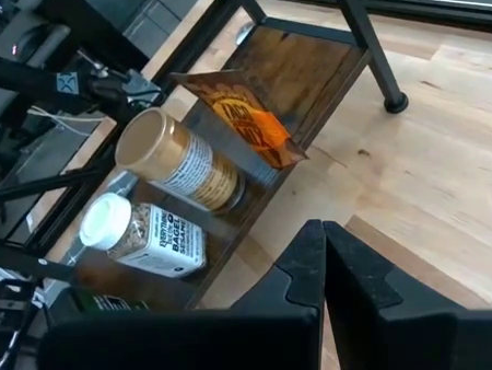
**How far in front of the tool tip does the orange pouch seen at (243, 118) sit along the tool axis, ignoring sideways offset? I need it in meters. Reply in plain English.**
In the pointing direction, the distance still to close between the jaws and the orange pouch seen at (243, 118) is 0.199 m.

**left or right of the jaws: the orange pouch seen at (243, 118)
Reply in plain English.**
Measured against the claw, the orange pouch seen at (243, 118) lies left.

